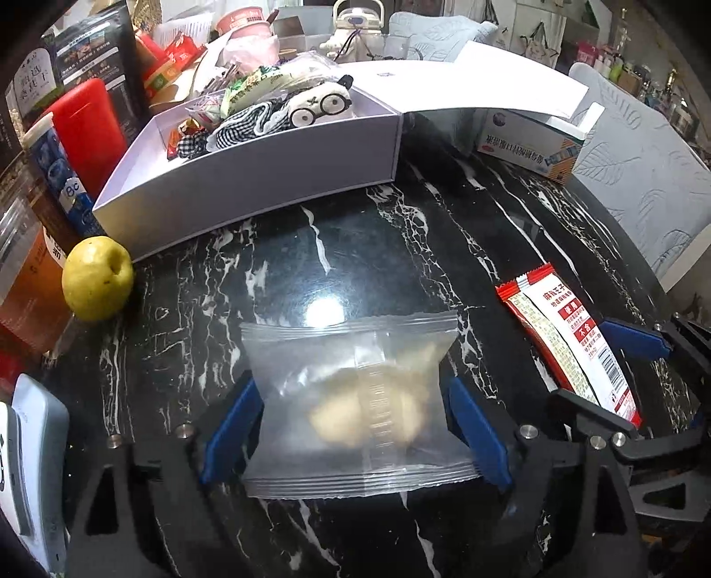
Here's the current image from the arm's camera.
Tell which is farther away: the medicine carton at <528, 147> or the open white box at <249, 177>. medicine carton
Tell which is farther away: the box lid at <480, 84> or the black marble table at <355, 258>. box lid
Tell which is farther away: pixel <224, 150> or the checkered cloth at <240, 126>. checkered cloth at <240, 126>
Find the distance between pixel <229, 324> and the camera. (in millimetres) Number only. 135
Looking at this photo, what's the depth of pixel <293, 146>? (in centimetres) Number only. 14.6
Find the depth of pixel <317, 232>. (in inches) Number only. 6.7
